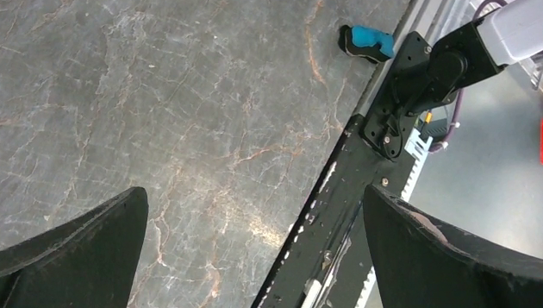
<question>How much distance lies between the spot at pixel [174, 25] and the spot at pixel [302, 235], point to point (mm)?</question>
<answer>267</answer>
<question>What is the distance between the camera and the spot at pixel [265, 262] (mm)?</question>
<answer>399</answer>
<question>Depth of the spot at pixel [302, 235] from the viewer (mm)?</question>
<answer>424</answer>
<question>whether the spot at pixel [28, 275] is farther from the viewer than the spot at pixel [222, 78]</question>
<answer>No.</answer>
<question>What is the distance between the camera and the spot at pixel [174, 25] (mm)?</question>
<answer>381</answer>
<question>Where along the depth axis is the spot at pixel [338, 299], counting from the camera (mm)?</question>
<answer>433</answer>
